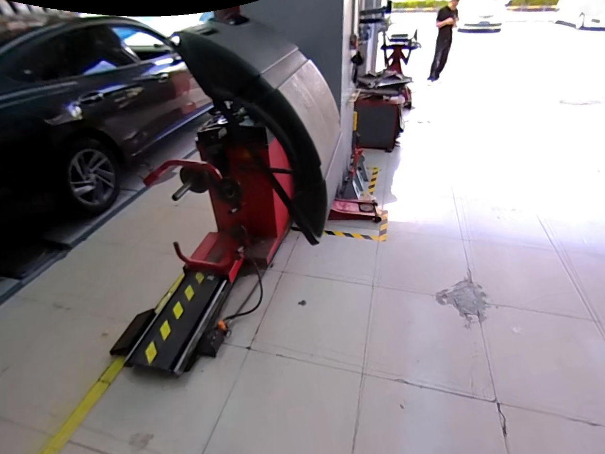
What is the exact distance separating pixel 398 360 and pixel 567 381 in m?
0.821

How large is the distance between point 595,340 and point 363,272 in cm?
126.0

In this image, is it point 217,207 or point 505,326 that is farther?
point 217,207

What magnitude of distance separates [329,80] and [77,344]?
2272 millimetres

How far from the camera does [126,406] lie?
57.59 inches

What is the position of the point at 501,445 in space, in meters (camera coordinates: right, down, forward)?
(0.823, 0.905, 1.337)

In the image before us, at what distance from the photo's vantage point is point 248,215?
2281 mm

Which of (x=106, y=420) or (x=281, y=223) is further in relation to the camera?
(x=281, y=223)

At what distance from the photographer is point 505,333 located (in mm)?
1769

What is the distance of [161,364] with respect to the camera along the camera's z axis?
1.605 metres

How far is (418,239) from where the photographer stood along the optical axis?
236.6 centimetres

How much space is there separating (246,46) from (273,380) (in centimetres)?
155.2

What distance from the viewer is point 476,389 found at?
59.95 inches

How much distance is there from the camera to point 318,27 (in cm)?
200.9

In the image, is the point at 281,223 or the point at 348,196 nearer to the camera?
the point at 281,223

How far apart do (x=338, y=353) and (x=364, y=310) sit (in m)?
0.305

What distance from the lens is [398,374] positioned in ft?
5.273

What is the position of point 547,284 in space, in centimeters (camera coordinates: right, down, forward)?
(166.5, 39.1, 220.1)

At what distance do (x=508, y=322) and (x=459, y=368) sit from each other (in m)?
0.449

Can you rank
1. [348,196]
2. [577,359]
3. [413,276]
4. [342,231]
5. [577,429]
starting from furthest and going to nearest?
1. [348,196]
2. [342,231]
3. [413,276]
4. [577,359]
5. [577,429]

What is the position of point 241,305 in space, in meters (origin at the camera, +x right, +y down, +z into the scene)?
(-0.370, 0.477, 1.968)

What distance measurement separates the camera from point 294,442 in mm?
1448

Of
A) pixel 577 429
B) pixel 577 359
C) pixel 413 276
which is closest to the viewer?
pixel 577 429
